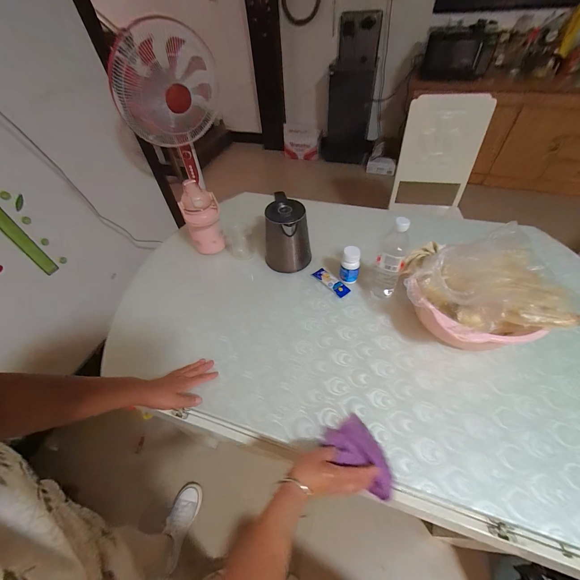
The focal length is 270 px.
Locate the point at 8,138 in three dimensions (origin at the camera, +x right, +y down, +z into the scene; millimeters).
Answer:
(-985, -529, 934)

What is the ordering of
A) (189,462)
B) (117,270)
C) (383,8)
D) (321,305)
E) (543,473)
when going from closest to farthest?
1. (543,473)
2. (321,305)
3. (189,462)
4. (117,270)
5. (383,8)

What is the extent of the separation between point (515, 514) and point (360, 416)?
0.877 feet

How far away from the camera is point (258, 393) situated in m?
0.581

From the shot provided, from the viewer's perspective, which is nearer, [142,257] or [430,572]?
[430,572]

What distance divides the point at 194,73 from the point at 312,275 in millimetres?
860

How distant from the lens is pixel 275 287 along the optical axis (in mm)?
785

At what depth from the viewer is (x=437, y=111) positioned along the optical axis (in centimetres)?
128.5

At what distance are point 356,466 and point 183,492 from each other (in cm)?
94.4

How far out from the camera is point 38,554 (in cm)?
19.7

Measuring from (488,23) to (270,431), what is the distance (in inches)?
103.43

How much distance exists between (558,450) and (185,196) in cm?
99.1

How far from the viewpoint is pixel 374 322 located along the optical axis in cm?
68.4

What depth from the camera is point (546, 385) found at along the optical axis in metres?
0.555

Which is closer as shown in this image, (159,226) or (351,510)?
(351,510)

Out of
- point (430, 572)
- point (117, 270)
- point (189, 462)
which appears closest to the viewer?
point (430, 572)

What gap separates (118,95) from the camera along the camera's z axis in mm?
1101

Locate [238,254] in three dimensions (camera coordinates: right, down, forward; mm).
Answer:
(-171, -119, 892)

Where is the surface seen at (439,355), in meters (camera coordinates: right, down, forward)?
(0.341, 0.149, 0.607)

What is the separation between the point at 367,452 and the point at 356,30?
2.567m

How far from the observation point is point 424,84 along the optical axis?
7.068 feet

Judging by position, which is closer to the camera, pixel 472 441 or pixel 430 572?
pixel 472 441

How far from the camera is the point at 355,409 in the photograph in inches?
21.62
